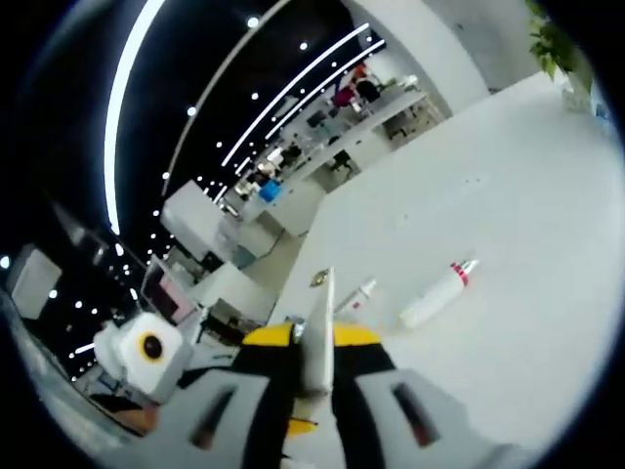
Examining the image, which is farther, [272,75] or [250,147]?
[250,147]

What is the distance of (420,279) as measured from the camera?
0.341m

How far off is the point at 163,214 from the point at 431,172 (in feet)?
17.076

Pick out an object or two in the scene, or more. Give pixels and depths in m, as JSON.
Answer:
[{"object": "red label", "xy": [356, 297], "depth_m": 0.402}, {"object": "red collar", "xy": [460, 275], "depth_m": 0.246}]

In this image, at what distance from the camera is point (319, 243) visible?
2.586 ft

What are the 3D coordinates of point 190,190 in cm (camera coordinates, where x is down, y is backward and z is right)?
(-104.6, -427.6, -296.4)

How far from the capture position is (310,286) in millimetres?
612

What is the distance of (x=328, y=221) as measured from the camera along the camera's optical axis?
2.926 feet

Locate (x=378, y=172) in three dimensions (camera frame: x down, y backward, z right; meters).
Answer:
(-0.279, -0.879, 0.303)

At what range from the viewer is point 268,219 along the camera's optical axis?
4.013 metres

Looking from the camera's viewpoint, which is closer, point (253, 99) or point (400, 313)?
point (400, 313)

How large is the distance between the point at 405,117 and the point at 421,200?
110.96 inches

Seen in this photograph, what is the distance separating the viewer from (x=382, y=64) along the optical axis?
374.1 cm

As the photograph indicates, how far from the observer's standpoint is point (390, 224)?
21.44 inches

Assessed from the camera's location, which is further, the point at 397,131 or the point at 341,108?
the point at 341,108

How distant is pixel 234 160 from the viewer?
5.333 metres

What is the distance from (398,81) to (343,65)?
65.03 inches

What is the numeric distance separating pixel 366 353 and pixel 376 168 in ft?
3.224
